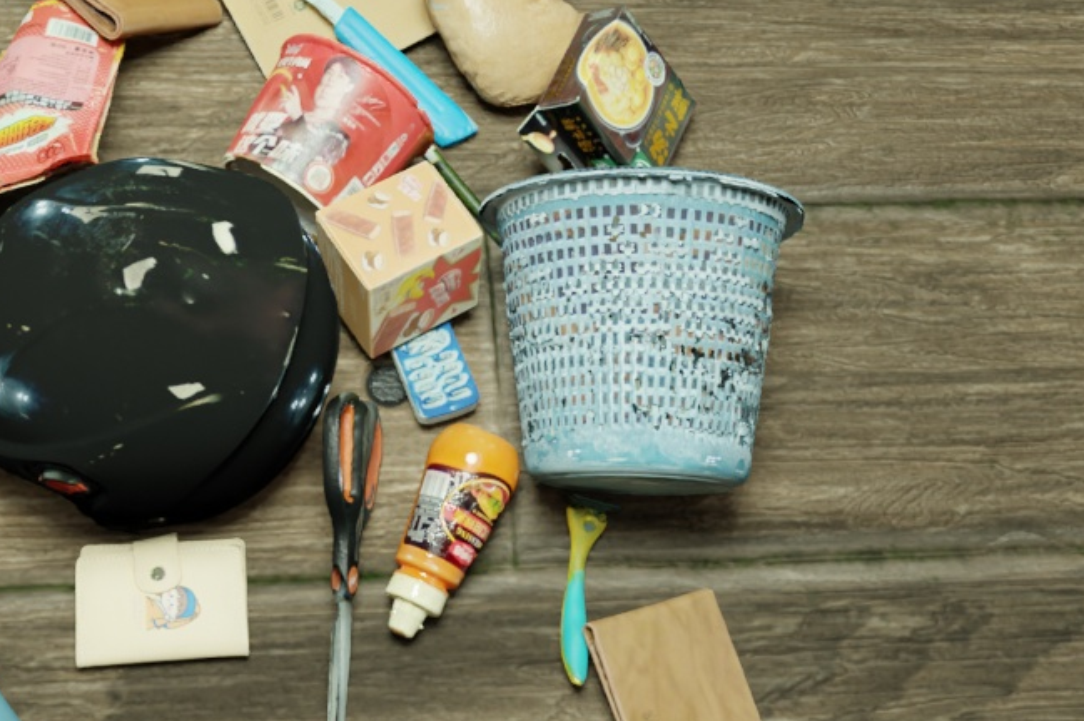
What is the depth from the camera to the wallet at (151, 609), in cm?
104.0
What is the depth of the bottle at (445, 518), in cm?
105.6
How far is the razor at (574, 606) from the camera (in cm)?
106.0
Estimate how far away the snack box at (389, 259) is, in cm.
110.1
